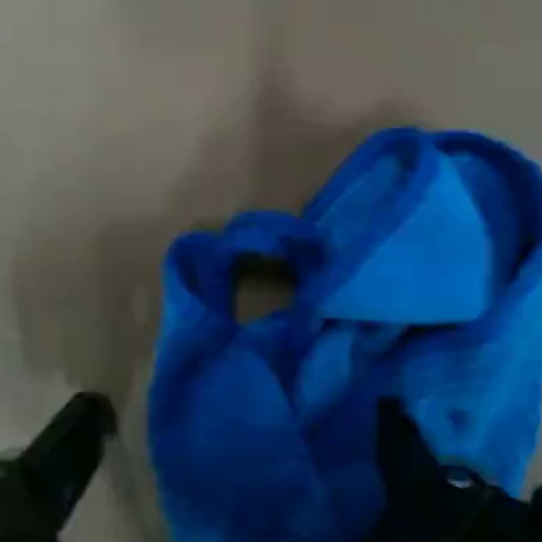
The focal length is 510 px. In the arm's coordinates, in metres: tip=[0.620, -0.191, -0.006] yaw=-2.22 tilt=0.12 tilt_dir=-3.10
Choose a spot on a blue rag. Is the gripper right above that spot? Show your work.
Blue rag: pixel (344, 364)
Where the gripper would land: (241, 406)
Gap right in the picture ≈ 0.025 m
Gap up in the picture ≈ 0.029 m
Picture right, in the arm's axes = (cos(yaw), sin(yaw)) = (cos(-2.22), sin(-2.22)) = (-0.605, -0.797)
Picture up, in the arm's axes = (-sin(yaw), cos(yaw)) = (0.797, -0.605)
Move = gap right × picture right + gap up × picture up = 0.025 × (-0.605, -0.797) + 0.029 × (0.797, -0.605) = (0.008, -0.037) m
Target = tip + move = (0.620, -0.191) + (0.008, -0.037) = (0.628, -0.228) m
Length of the move = √(0.008² + (-0.037)²) = 0.038 m
Lined up (within 0.02 m)? 0.038 ≥ 0.02, so no
